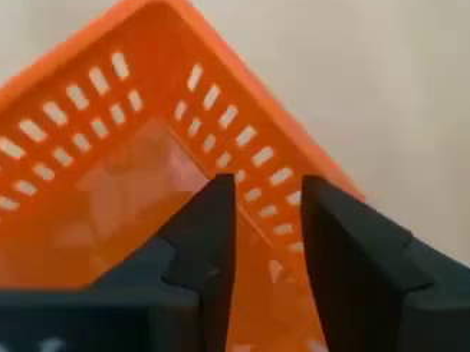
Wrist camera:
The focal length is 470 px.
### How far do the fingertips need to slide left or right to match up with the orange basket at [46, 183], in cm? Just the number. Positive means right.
-6.9

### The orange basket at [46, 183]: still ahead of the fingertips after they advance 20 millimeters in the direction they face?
Yes.

